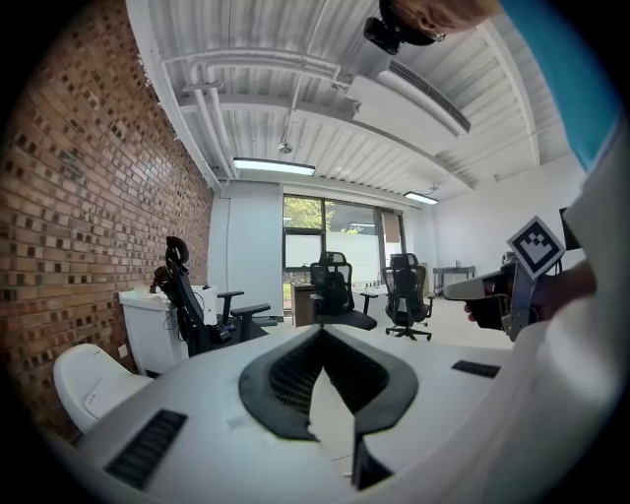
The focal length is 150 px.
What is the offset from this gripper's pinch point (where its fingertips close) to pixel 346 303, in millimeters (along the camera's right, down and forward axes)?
(311, 612, 1539)

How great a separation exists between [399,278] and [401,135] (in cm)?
179.9

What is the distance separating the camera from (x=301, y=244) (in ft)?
10.747

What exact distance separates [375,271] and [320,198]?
92.92 inches

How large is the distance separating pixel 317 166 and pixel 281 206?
1092 millimetres

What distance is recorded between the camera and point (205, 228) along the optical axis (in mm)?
2259

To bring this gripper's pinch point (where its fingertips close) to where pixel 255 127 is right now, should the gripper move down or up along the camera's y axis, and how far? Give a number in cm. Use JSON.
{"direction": "up", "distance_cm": 175.8}

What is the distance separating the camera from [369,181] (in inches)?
130.65

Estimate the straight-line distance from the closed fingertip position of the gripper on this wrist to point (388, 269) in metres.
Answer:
1.827

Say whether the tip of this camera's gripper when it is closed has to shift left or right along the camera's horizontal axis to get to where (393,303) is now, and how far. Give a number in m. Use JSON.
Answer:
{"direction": "right", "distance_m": 0.908}

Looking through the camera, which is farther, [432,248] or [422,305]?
[432,248]

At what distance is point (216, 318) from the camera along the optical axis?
5.028ft

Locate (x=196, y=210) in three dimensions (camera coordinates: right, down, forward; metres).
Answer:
(-1.899, -0.570, 1.888)

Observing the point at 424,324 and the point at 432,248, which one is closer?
the point at 424,324

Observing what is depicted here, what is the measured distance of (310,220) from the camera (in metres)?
3.392

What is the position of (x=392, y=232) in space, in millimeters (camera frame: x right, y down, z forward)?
(2156, -409, 4074)

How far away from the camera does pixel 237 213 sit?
2.663 meters

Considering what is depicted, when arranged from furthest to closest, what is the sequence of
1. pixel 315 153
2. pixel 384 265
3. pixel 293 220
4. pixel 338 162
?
pixel 384 265 > pixel 293 220 > pixel 338 162 > pixel 315 153

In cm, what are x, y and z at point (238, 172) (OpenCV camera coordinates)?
(-153.5, -142.5, 247.8)

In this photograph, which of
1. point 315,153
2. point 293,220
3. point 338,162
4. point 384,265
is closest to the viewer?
point 315,153

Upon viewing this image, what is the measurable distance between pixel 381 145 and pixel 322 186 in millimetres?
1474

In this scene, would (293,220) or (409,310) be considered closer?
(409,310)

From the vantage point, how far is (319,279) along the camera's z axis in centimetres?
166.4

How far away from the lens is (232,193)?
2.659m

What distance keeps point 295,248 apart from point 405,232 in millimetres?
3306

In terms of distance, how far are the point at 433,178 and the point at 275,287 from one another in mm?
4303

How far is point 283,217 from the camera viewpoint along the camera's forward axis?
319.9 cm
